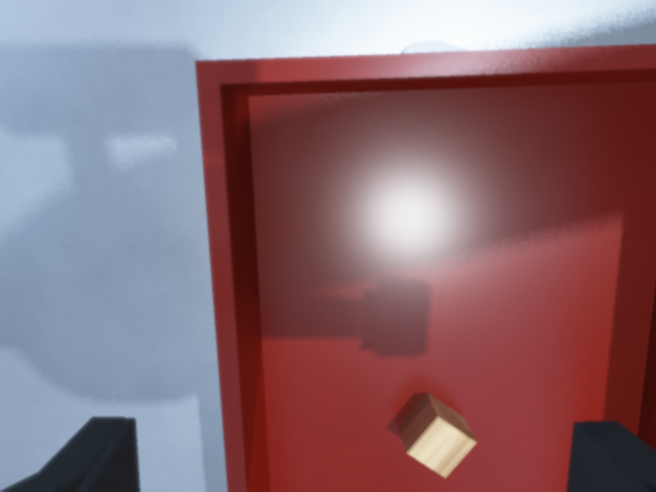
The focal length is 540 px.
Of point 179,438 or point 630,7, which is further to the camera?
point 179,438

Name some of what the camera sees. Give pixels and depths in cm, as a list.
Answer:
- cube (437, 436): 20.9 cm
- bin (473, 259): 21.4 cm

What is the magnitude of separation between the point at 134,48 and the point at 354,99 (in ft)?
0.276

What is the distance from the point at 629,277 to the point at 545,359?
46mm

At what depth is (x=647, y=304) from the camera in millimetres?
221

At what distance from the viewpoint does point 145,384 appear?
22.8 cm

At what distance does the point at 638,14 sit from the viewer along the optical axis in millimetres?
201

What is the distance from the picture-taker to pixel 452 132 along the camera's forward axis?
203 millimetres

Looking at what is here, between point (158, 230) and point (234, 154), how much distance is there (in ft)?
0.243

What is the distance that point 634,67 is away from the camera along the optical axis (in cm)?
13.6

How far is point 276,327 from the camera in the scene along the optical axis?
218mm

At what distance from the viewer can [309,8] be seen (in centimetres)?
19.6

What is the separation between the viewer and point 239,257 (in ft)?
0.521

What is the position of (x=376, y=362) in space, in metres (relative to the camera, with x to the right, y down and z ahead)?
(0.020, 0.048, 0.223)

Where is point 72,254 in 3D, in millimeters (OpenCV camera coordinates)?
(-104, 4, 214)

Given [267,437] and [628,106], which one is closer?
[628,106]

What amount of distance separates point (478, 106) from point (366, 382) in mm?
118
